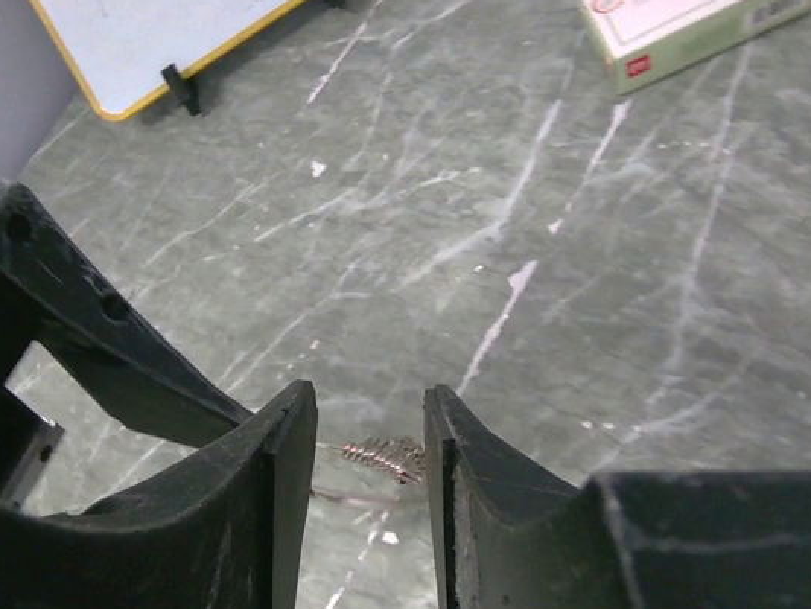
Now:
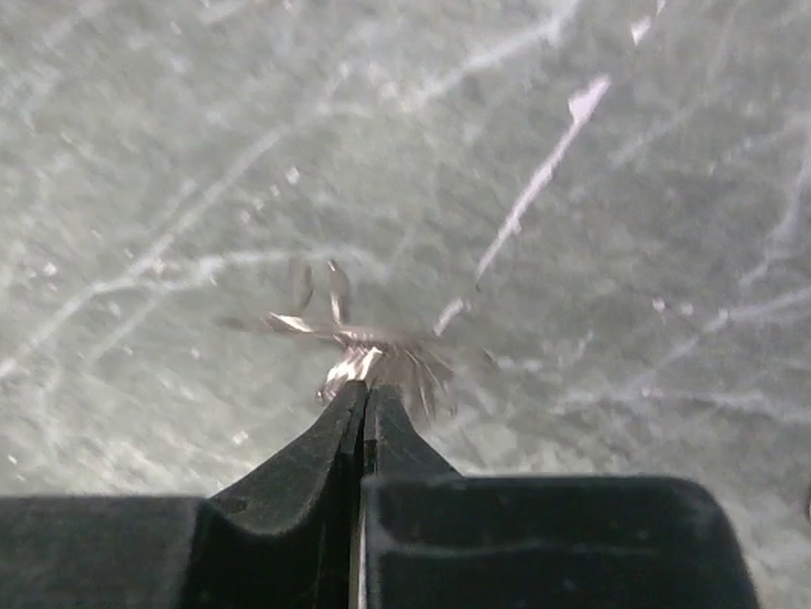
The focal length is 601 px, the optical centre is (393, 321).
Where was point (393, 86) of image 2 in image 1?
[384, 275]
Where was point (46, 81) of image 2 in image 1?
[145, 288]
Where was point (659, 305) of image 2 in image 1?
[587, 424]
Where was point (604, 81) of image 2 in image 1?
[533, 262]
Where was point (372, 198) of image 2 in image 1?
[370, 357]
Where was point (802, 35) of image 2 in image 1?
[669, 221]
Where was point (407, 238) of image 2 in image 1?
[396, 385]
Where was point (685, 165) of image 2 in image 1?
[596, 317]
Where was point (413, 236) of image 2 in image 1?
[401, 384]
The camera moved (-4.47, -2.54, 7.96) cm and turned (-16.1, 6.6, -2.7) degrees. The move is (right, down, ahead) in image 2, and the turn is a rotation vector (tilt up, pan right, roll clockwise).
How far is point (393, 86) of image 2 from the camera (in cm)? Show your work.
In image 1: (384, 275)
Lens distortion: small
With the camera's turn undone = (384, 275) rotated by (16.1, -6.6, 2.7) degrees = (318, 93)
Shift in x = 318 - 393 = -75 px
Pixels from centre = 318 - 393 = -75 px
Depth = (focal length * move right - pixels from centre * move ahead) / shift = (601 * (-4.47) - (-75) * 7.96) / (-75) = (-2686.47 - (-597)) / (-75) = -2089.47 / (-75) = 27.9 cm
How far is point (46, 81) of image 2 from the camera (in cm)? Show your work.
In image 1: (145, 288)
Lens distortion: small
With the camera's turn undone = (145, 288) rotated by (16.1, -6.6, 2.7) degrees = (47, 88)
Shift in y = 88 - 81 = 7 px, too small to triangulate
Depth: about 32.9 cm
